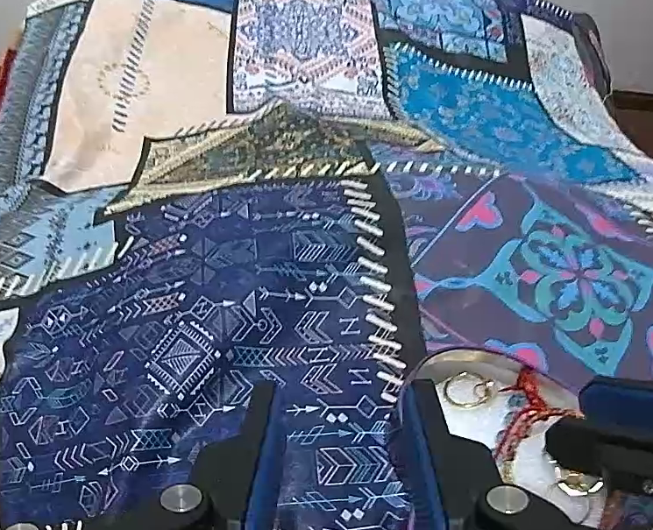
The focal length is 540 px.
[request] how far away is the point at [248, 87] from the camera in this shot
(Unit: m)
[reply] Roughly 0.529 m.
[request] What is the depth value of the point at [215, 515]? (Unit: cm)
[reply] The depth is 7.7 cm.
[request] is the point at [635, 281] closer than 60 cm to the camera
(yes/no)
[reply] yes
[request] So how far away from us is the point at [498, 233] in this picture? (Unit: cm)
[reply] 27.9 cm.
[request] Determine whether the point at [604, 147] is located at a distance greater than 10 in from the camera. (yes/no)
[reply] yes
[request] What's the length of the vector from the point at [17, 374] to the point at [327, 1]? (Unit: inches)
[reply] 22.3 in
